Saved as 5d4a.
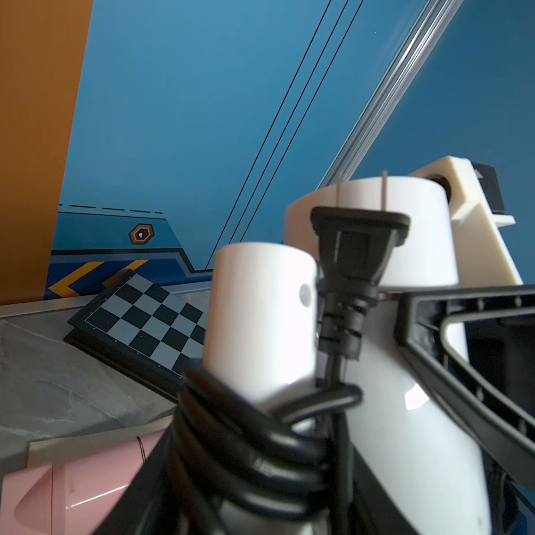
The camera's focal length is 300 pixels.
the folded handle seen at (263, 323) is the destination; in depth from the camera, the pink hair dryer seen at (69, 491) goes closer
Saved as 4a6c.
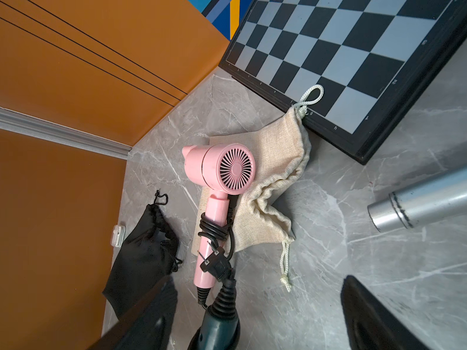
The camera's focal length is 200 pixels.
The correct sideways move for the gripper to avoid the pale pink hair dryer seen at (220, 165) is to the right.
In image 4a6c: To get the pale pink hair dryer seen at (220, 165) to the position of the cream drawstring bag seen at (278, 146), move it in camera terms 76 mm to the right, 24 mm up and 3 mm forward.
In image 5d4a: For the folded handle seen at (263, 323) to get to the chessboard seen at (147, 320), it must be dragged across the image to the left.
